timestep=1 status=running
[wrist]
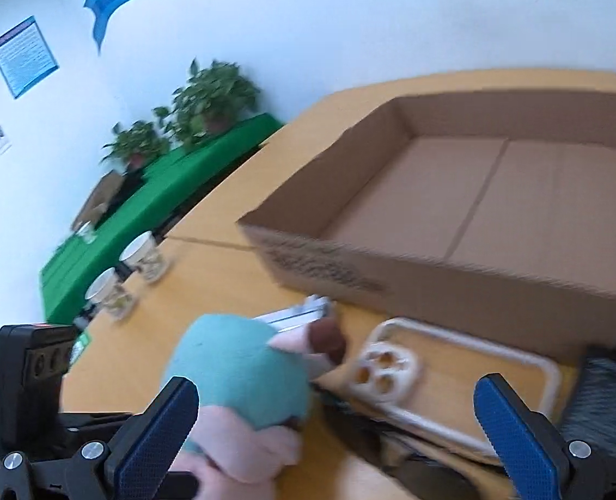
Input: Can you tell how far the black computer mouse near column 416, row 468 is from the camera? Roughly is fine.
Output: 15 centimetres
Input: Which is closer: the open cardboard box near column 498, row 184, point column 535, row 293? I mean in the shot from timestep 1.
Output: Point column 535, row 293
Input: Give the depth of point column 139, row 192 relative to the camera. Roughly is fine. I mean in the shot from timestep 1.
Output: 137 centimetres
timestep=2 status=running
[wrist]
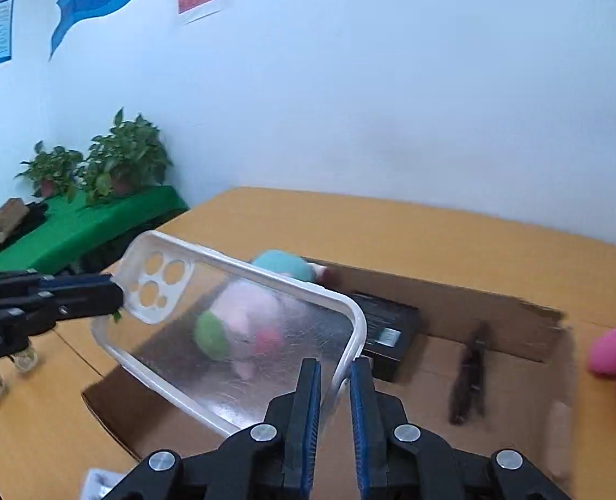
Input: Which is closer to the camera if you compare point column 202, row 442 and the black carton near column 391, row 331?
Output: Point column 202, row 442
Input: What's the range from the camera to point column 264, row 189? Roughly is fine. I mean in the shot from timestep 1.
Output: 61 centimetres
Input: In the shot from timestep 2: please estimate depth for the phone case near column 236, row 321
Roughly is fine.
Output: 17 centimetres
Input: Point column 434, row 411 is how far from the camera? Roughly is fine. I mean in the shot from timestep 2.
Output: 32 centimetres
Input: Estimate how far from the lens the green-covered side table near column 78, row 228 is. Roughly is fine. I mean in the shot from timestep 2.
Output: 104 centimetres
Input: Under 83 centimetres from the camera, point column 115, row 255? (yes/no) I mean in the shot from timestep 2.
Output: No
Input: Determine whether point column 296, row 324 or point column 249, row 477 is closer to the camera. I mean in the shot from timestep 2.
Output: Point column 249, row 477
